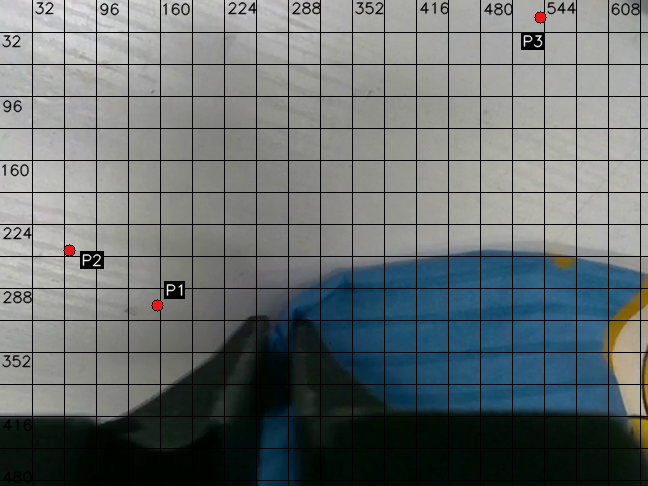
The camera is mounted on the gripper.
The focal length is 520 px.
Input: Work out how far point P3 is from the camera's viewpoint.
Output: about 143mm
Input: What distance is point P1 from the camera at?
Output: about 136mm
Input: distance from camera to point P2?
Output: about 127mm
